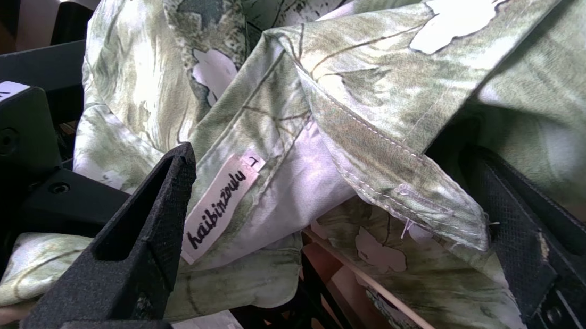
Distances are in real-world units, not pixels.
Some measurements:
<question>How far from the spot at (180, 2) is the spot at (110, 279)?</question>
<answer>Approximately 150 millimeters</answer>
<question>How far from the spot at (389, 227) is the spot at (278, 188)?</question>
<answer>Approximately 132 millimeters</answer>
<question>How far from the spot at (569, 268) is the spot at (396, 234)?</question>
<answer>Approximately 180 millimeters</answer>
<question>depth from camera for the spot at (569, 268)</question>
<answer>Approximately 65 millimeters</answer>
